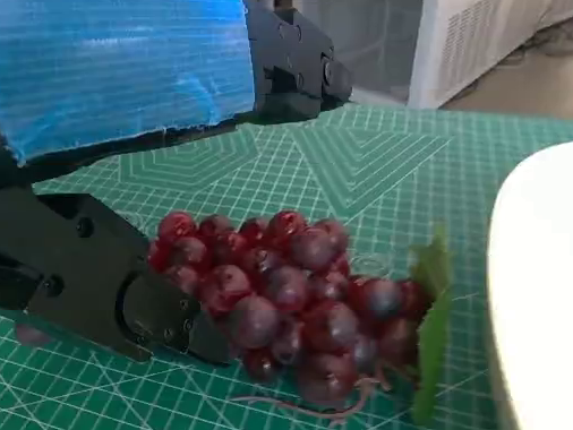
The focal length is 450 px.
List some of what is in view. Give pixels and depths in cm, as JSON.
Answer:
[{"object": "grapes", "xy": [284, 292], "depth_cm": 16.3}]

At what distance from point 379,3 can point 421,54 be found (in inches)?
10.03

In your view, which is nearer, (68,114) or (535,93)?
(68,114)

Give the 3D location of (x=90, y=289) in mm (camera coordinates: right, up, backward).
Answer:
(-38, -14, -83)

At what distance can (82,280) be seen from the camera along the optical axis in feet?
0.269

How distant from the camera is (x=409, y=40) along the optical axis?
1670mm

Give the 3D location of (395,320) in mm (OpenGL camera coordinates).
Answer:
(42, -41, -176)

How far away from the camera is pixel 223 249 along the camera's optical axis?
187 millimetres

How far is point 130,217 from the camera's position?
270 millimetres

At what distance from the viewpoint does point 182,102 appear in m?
0.066

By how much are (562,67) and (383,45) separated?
1.026m

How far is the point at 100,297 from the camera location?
86 mm

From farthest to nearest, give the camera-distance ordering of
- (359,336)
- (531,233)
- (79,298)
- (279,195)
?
(279,195) → (531,233) → (359,336) → (79,298)

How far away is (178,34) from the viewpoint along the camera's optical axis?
63 mm

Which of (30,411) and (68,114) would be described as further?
(30,411)

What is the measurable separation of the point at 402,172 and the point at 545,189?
99 mm

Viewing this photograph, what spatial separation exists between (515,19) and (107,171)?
2.318 m

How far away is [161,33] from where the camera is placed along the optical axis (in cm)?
6.1
